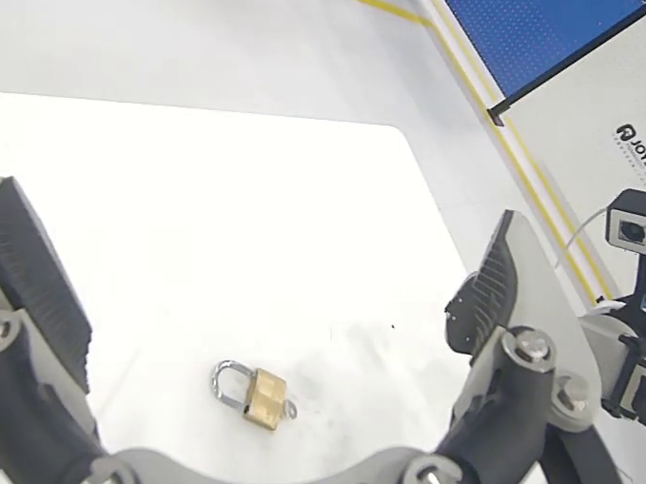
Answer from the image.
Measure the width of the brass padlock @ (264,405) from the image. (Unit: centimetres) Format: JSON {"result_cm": 4.3}
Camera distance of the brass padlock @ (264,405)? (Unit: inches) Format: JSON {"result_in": 16.1}
